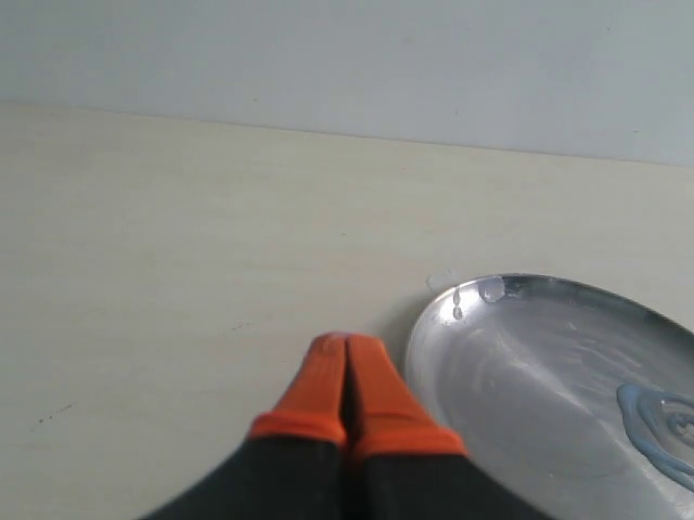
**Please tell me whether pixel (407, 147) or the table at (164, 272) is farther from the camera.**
pixel (407, 147)

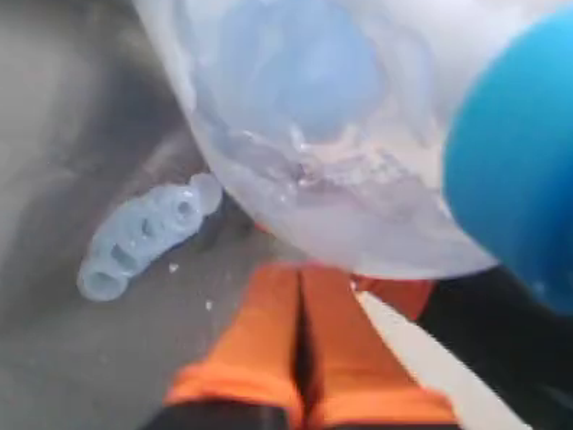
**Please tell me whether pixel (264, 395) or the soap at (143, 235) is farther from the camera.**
soap at (143, 235)

